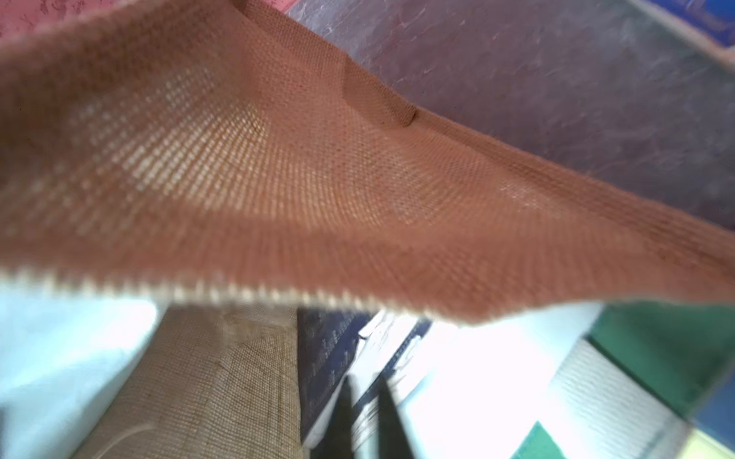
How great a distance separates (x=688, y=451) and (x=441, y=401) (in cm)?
8.8

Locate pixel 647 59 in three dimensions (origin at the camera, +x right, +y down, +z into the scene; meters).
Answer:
(0.152, -0.086, 0.175)

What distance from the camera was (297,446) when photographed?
0.228 ft

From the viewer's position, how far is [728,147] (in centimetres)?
15.0

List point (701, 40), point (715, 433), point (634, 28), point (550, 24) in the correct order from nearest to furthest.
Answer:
point (715, 433) → point (701, 40) → point (634, 28) → point (550, 24)

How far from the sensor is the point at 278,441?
0.216 metres

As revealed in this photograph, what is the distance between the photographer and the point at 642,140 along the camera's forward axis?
173 millimetres

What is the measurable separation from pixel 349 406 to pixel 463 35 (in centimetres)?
27.7

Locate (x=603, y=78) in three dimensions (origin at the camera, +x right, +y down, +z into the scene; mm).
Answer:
(138, -83, 188)

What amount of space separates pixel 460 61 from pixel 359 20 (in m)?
0.176

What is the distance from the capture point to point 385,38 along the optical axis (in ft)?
1.099

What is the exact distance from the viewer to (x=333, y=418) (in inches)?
3.03

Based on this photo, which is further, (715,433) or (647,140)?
(647,140)

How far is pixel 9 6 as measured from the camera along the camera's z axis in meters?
0.419

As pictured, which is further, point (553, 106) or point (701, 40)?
point (553, 106)

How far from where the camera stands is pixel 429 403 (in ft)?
0.555

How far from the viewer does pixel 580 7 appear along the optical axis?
20.1cm

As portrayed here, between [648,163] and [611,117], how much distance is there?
0.031 meters

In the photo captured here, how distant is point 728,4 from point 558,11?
84 mm

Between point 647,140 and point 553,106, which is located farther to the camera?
point 553,106

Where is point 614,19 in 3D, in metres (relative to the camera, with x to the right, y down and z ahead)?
(0.145, -0.116, 0.188)

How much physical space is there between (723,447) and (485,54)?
236 millimetres

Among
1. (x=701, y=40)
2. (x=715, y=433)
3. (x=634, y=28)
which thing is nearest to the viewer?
(x=715, y=433)
